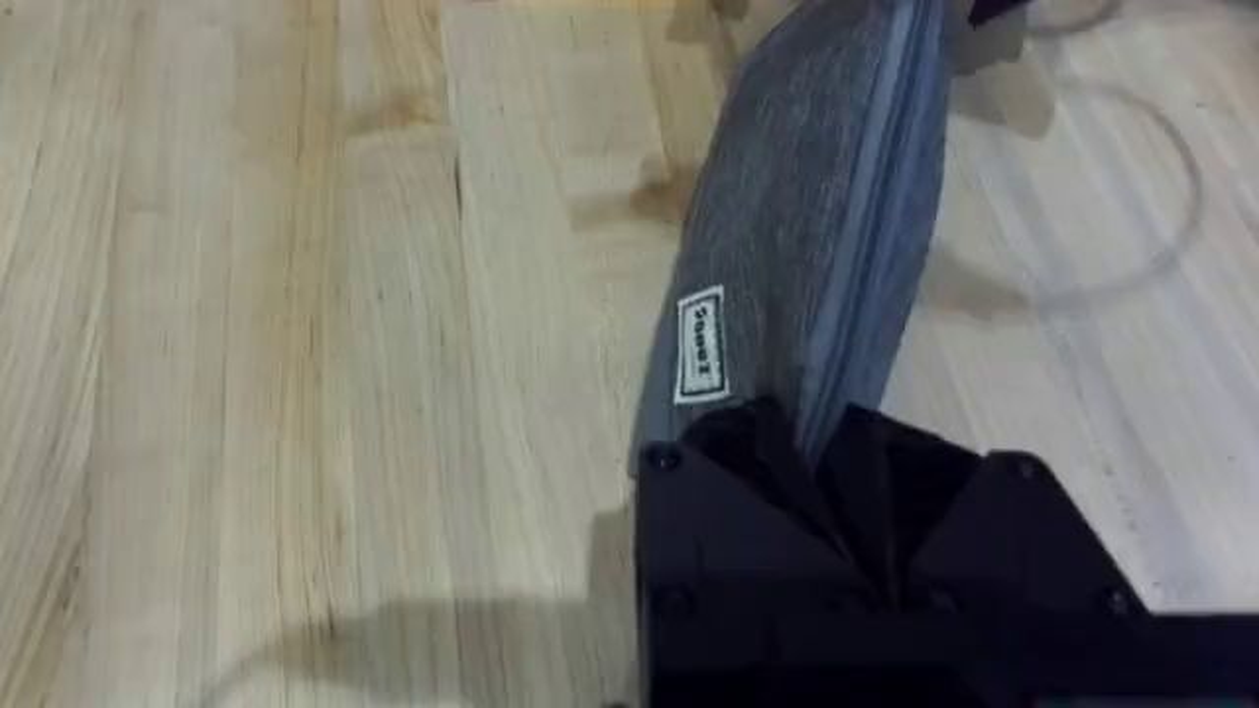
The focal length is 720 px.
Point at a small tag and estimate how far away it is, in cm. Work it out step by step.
Position in the image: (701, 307)
Opposite edges: (702, 292), (702, 402)
Size in the image = 402 - 292 = 110 px
Real size ≈ 3.5 cm
Depth = focal length * real size / size in the image = 720 * 3.5 / 110 = 22.9 cm
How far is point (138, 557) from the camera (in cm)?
24.1
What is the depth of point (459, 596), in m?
0.241
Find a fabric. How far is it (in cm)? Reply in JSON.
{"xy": [811, 219], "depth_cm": 20.4}
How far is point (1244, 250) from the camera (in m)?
0.309
